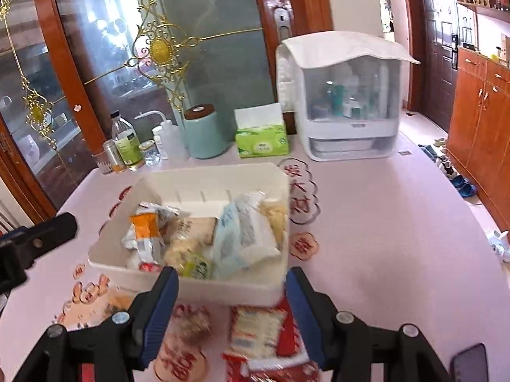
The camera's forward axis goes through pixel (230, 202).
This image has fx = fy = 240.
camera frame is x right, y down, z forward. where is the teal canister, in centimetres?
(-7.3, -20.7, 59.8)
